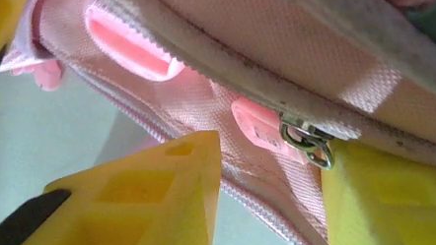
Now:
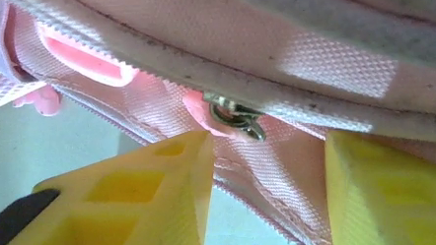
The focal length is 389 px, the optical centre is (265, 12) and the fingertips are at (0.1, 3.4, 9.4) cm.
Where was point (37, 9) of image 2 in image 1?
[126, 10]
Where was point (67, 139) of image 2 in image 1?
[61, 117]
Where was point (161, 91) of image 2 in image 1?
[206, 93]
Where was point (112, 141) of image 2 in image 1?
[108, 124]
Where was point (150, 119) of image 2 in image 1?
[185, 118]
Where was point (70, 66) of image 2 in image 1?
[105, 51]
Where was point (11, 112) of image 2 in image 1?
[5, 81]
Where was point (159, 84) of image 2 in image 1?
[205, 85]
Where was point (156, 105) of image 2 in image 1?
[196, 106]
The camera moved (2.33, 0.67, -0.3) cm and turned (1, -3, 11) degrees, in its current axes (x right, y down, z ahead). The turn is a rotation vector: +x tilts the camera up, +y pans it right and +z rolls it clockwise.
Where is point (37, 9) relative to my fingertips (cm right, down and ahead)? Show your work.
Same point in image 1: (126, 10)
Lens distortion: small
With the camera's turn undone = (126, 10) rotated by (-1, 3, -11) degrees = (151, 41)
Disparity in x = 151 − 37 = 114 px
Pixels from centre = 151 − 265 = -114 px
Depth = (focal length × move right − pixels from centre × move ahead) / disparity = (389 × 2.33 − (-114) × (-0.3)) / 114 = (906.37 − 34.2) / 114 = 872.17 / 114 = 7.7 cm
Right of the camera = (x − centre x) × depth / focal length = (37 − 265) × 7.7 / 389 = -4.5 cm
Down from the camera = (y − centre y) × depth / focal length = (9 − 12) × 7.7 / 389 = -0.1 cm
From the fingertips = (right, down, depth) − fingertips = (-4.5, -0.1, 7.7) − (0.1, 3.4, 9.4) = (-4.6, -3.5, -1.7) cm
If I closed now, would that point be between the fingertips? no
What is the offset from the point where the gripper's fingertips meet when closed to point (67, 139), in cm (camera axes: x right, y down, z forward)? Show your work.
Same point in image 1: (61, 117)
Lens distortion: small
With the camera's turn undone = (61, 117) rotated by (-1, 3, -11) degrees = (109, 156)
Disparity in x = 109 − 67 = 42 px
Pixels from centre = 109 − 265 = -156 px
Depth = (focal length × move right − pixels from centre × move ahead) / disparity = (389 × 2.33 − (-156) × (-0.3)) / 42 = (906.37 − 46.8) / 42 = 859.57 / 42 = 20.5 cm
Right of the camera = (x − centre x) × depth / focal length = (67 − 265) × 20.5 / 389 = -10.4 cm
Down from the camera = (y − centre y) × depth / focal length = (139 − 12) × 20.5 / 389 = 6.7 cm
From the fingertips = (right, down, depth) − fingertips = (-10.4, 6.7, 20.5) − (0.1, 3.4, 9.4) = (-10.5, 3.3, 11.1) cm
If I closed now, would that point be between the fingertips? no
